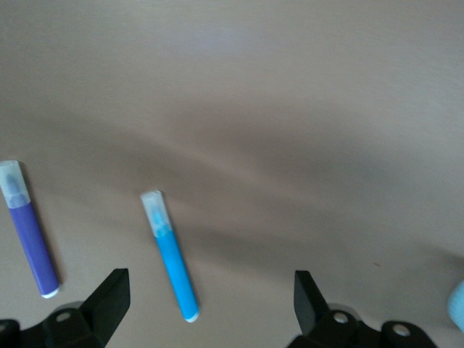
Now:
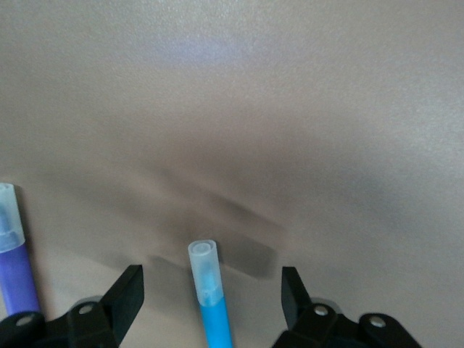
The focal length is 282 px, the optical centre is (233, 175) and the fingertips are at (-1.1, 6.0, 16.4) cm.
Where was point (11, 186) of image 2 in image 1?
[16, 162]
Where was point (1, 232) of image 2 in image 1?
[11, 194]
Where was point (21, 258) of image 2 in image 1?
[29, 212]
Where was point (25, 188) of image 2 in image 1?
[26, 163]
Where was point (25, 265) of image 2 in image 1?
[33, 218]
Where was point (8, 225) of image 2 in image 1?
[16, 189]
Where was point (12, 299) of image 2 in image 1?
[27, 242]
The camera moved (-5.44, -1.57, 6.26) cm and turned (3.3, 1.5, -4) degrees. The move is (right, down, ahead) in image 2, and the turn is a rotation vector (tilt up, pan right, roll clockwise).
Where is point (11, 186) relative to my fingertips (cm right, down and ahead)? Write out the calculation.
In image 1: (16, 162)
Lens distortion: small
Corrected for the turn = (16, 162) rotated by (-3.3, -1.5, 4) degrees = (5, 162)
Parallax in y = 162 - 186 = -24 px
Pixels from centre = 162 - 175 = -13 px
Depth = (focal length × move down - pixels from centre × move ahead) / parallax = (282 × (-1.57) - (-13) × 6.26) / (-24) = (-442.74 - (-81.38)) / (-24) = -361.36 / (-24) = 15.1 cm
Right of the camera ≈ -12.1 cm
Down from the camera ≈ 0.6 cm
Offset = (right, down, depth) - fingertips = (-12.1, 0.6, 15.1) - (-1.1, 6.0, 16.4) = (-11.0, -5.4, -1.3) cm
Is that point where the fingertips would close? no
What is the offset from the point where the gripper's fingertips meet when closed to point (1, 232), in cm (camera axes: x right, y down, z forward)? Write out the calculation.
In image 1: (11, 194)
Lens distortion: small
Corrected for the turn = (11, 194) rotated by (-3.3, -1.5, 4) degrees = (-4, 195)
Parallax in y = 195 - 232 = -37 px
Pixels from centre = 195 - 175 = 20 px
Depth = (focal length × move down - pixels from centre × move ahead) / parallax = (282 × (-1.57) - 20 × 6.26) / (-37) = (-442.74 - 125.2) / (-37) = -567.94 / (-37) = 15.3 cm
Right of the camera ≈ -12.8 cm
Down from the camera ≈ 3.2 cm
Offset = (right, down, depth) - fingertips = (-12.8, 3.2, 15.3) - (-1.1, 6.0, 16.4) = (-11.7, -2.8, -1.1) cm
Is that point where the fingertips would close? no
